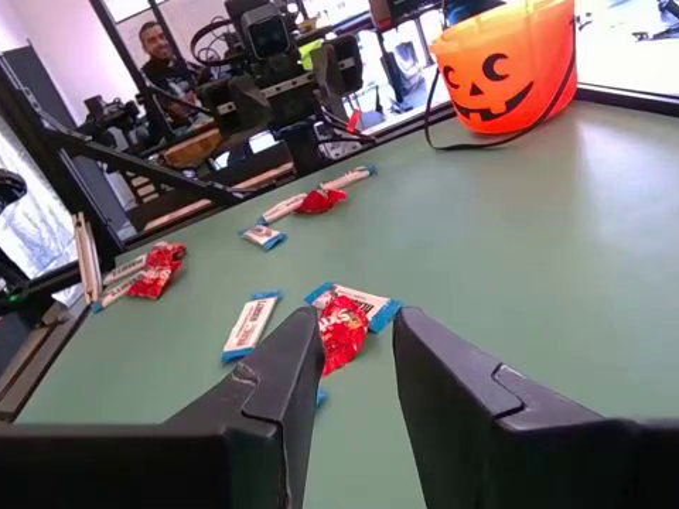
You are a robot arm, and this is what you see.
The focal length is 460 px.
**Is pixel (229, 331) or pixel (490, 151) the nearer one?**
pixel (229, 331)

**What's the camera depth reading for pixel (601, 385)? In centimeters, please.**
26.0cm

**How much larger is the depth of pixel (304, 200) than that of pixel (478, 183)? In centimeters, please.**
10.5cm

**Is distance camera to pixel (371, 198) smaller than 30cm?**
no

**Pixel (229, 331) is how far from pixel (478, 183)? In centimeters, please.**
31.2cm

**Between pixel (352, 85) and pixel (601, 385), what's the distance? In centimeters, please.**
40.2cm

